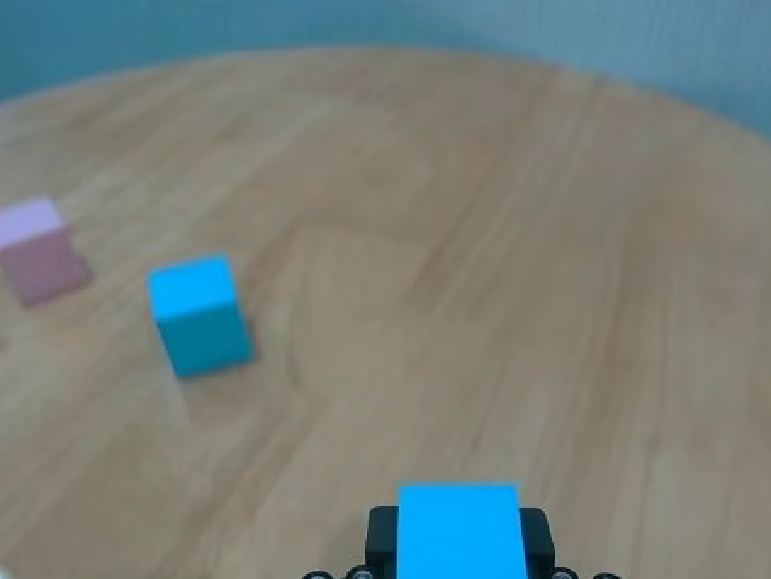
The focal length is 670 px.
<question>Let me know whether the small matte pink cube exceeds 7 cm in width.</question>
<answer>no</answer>
<question>Need depth of the small matte pink cube from the camera.</question>
<answer>about 27.6 cm</answer>
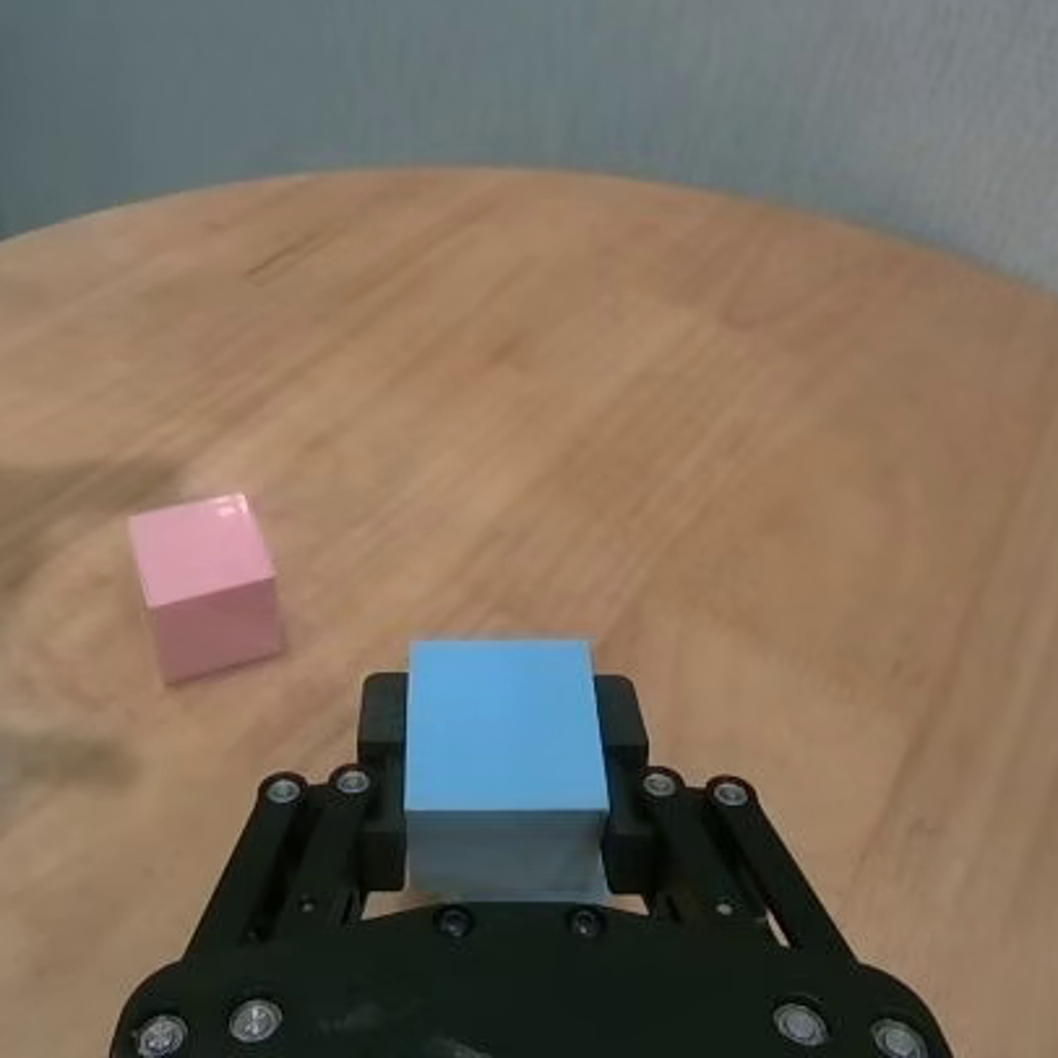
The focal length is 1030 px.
<question>Need depth of the light blue block from the camera.</question>
<answer>about 13.9 cm</answer>
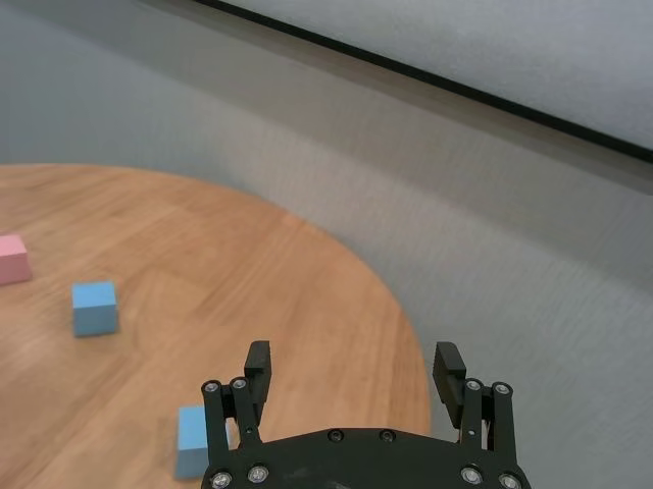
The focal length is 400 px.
<question>Need depth of the light blue block near (94, 297) from the camera.</question>
<answer>about 31.7 cm</answer>
